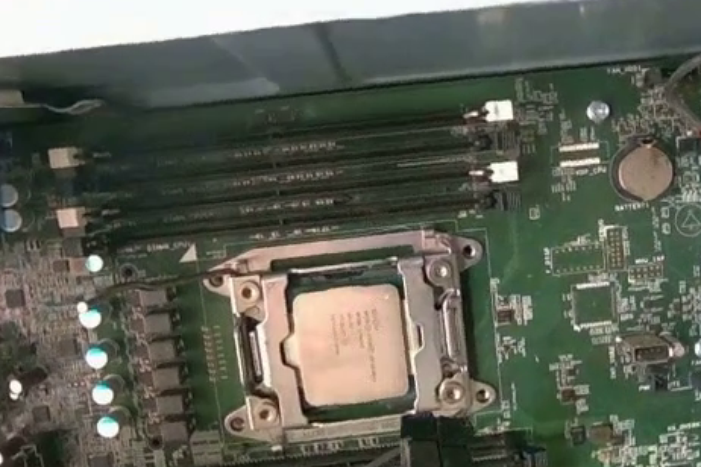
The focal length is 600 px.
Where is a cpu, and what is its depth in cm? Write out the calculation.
Pixel: (352, 347)
Edges: (284, 352), (403, 338)
Size in the image = √((403 − 284)² + (352 − 338)²) = 120 px
Physical size ≈ 4.4 cm
Depth = focal length × physical size / size in the image = 600 × 4.4 / 120 = 22.0 cm
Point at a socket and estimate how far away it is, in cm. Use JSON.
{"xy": [252, 364], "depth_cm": 22.4}
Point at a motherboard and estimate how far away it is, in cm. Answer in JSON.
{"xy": [581, 296], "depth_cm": 23.0}
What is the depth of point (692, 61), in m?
0.193
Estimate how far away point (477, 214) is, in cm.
22.5
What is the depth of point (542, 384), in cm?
23.2
